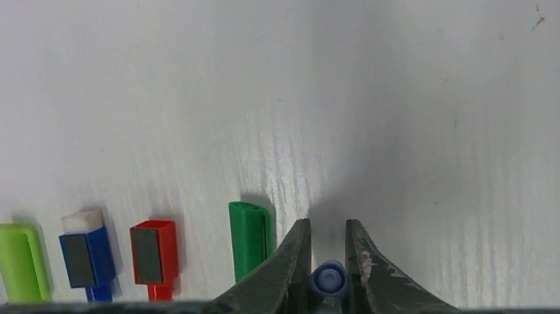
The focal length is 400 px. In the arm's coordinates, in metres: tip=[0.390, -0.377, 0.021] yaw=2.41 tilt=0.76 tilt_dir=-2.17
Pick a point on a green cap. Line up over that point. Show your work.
Green cap: at (250, 219)
Going straight down, the gripper lands at: (329, 227)
Offset right in the picture ≈ -0.028 m
Offset up in the picture ≈ 0.004 m
Picture right, in the arm's axes = (cos(yaw), sin(yaw)) = (cos(2.41), sin(2.41)) = (-0.744, 0.668)
Picture up, in the arm's axes = (-sin(yaw), cos(yaw)) = (-0.668, -0.744)
Move = offset right × picture right + offset up × picture up = -0.028 × (-0.744, 0.668) + 0.004 × (-0.668, -0.744) = (0.018, -0.022) m
Goal = tip + move = (0.390, -0.377) + (0.018, -0.022) = (0.408, -0.399) m
Distance to move = √(0.018² + (-0.022)²) = 0.028 m
Lined up to begin with (within 0.02 m)? 0.028 ≥ 0.02, so no
